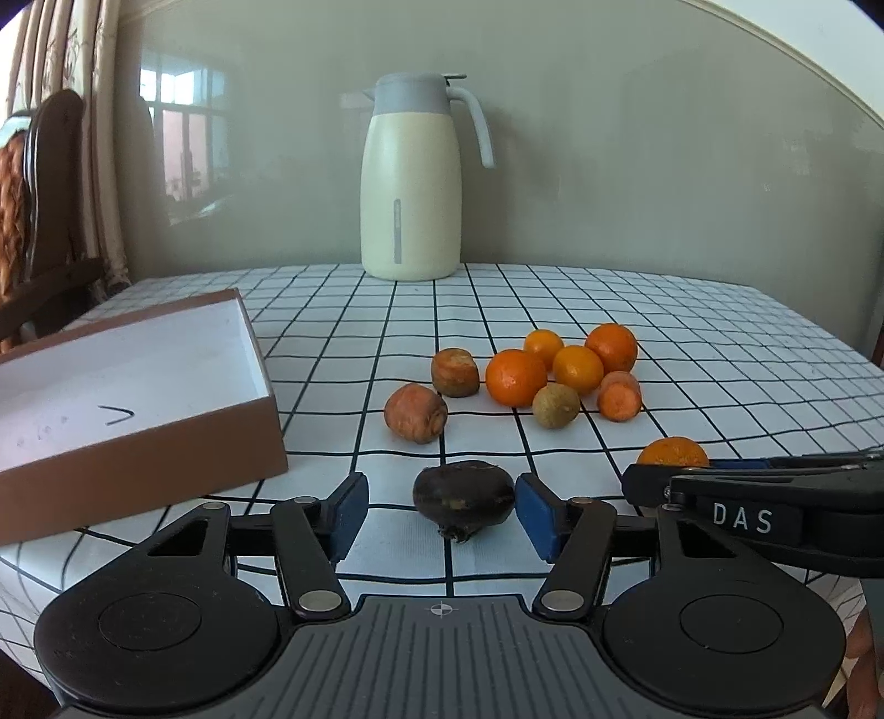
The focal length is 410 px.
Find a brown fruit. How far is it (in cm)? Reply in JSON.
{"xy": [452, 368], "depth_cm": 26.7}
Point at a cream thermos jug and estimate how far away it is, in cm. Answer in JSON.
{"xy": [409, 191], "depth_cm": 45.2}
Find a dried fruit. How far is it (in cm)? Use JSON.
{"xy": [471, 495], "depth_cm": 15.8}
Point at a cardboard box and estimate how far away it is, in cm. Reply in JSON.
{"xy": [142, 410], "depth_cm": 23.9}
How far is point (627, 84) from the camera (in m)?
0.488
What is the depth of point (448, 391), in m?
0.271
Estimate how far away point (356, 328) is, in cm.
37.6
